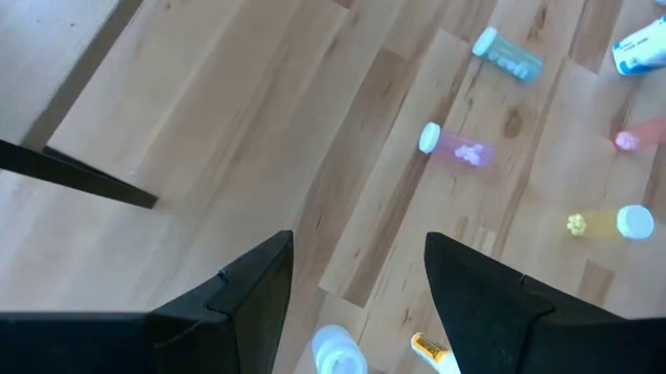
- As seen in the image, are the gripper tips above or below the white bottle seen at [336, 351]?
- above
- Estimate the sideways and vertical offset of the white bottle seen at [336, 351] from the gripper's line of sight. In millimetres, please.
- 10 mm to the left, 125 mm down
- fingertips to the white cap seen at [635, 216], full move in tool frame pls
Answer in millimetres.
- 230 mm to the right, 56 mm down, 148 mm forward
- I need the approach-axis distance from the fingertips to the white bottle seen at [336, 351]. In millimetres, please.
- approximately 80 mm
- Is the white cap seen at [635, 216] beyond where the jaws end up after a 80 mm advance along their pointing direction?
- yep
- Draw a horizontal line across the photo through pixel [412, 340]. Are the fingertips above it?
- yep
